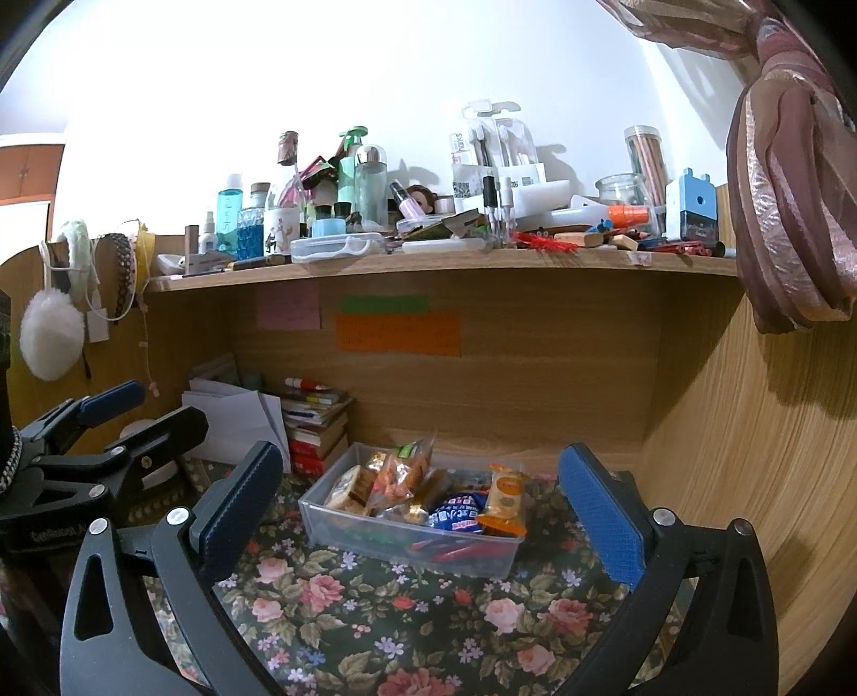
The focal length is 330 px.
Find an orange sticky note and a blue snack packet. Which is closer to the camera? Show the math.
Orange sticky note: pixel (435, 332), depth ≈ 50.5 cm
Blue snack packet: pixel (456, 513), depth ≈ 33.2 cm
Comparison: 33.2 < 50.5
Closer: blue snack packet
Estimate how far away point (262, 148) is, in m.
0.515
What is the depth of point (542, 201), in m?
0.292
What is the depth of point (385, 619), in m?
0.259
